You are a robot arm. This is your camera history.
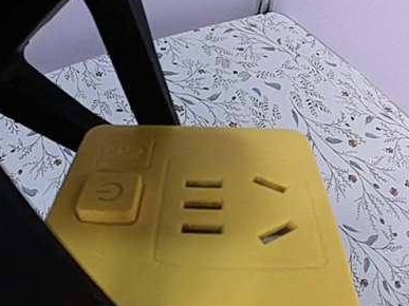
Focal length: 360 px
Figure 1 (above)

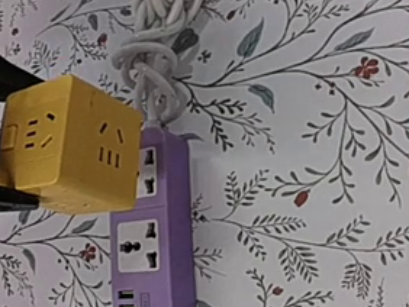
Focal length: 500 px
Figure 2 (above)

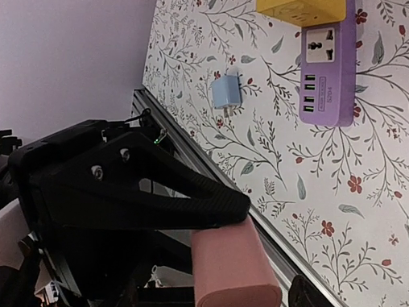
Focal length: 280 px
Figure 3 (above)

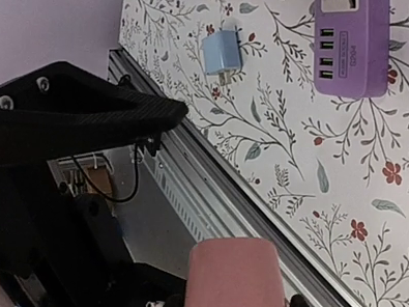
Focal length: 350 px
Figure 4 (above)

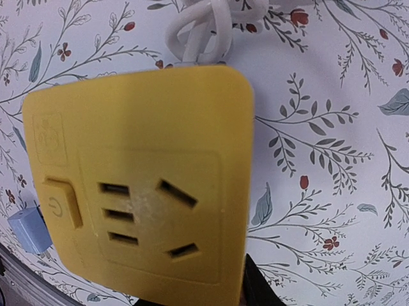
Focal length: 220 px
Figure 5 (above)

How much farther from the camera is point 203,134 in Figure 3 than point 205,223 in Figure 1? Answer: 16.6 inches
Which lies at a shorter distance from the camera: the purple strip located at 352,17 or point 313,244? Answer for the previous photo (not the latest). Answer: the purple strip located at 352,17
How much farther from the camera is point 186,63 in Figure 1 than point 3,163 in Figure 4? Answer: 21.5 inches
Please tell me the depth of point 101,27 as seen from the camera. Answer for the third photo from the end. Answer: 25.6 inches
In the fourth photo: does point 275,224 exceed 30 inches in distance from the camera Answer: no
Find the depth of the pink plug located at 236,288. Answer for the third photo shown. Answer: 2.9 inches
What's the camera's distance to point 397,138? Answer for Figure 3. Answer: 8.1 inches
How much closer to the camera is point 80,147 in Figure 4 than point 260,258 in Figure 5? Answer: 1.9 inches
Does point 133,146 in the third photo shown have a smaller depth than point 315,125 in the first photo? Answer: yes
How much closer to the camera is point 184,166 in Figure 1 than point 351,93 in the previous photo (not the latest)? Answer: 5.8 inches
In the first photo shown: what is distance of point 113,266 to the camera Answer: 2.4 inches
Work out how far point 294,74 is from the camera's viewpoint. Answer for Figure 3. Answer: 12.0 inches
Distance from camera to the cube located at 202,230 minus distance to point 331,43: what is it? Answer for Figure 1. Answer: -26.2 inches
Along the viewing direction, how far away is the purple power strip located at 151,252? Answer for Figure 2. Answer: 12.5 inches
